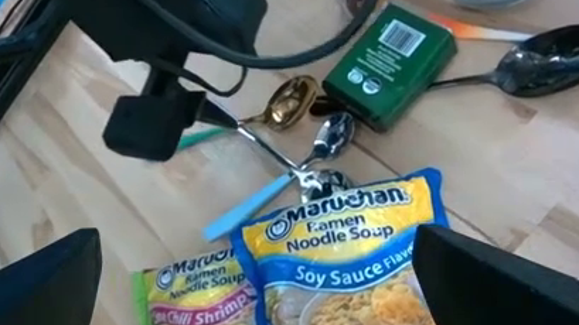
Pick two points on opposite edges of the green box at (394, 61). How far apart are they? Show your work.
Actual size ≈ 8.1 cm
Edges: (352, 111), (428, 21)
Size in pixels = √((428 − 352)² + (111 − 21)²) = 118 px
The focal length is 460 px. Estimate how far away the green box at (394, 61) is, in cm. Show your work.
Distance from the camera = focal length × actual size / size in pixels = 460 × 8.1 / 118 = 31.6 cm
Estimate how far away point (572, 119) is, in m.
0.292
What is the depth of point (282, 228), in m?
0.315
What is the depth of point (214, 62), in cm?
46.2
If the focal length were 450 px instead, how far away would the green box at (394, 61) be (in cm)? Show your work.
Distance from the camera = focal length × actual size / size in pixels = 450 × 8.1 / 118 = 30.9 cm
